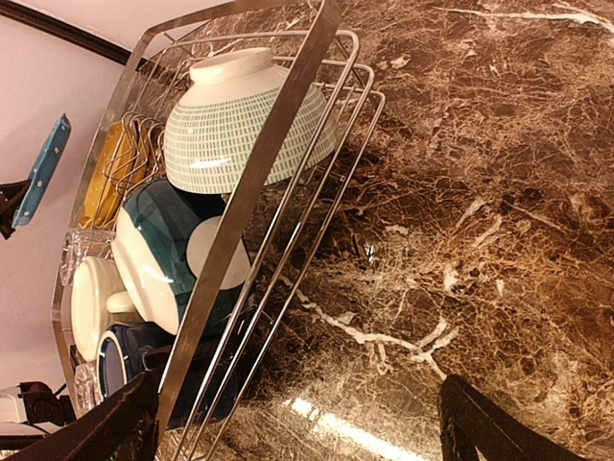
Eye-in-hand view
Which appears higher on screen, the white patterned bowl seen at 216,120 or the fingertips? the white patterned bowl seen at 216,120
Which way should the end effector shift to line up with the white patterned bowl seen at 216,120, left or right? left
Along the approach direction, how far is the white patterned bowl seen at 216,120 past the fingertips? around 0.096 m
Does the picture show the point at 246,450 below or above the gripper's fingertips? below
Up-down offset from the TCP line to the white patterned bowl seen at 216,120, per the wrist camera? up 0.071 m
